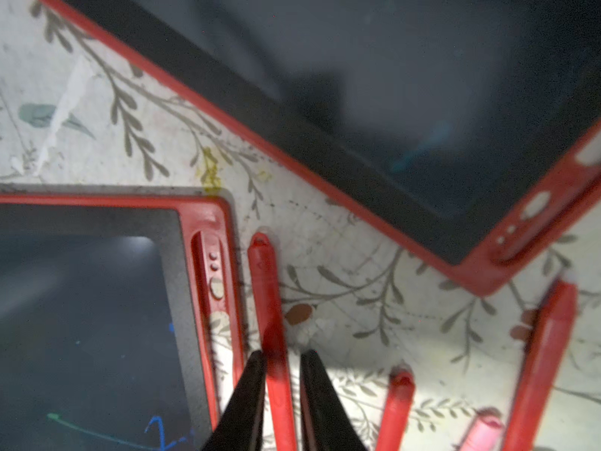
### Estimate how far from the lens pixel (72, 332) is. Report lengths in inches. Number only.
3.8

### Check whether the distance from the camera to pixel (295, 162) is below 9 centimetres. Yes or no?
yes

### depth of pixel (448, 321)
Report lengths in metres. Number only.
0.088

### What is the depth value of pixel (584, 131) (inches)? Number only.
2.5

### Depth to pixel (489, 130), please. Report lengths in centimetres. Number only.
6.6

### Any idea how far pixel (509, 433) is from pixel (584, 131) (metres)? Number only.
0.102

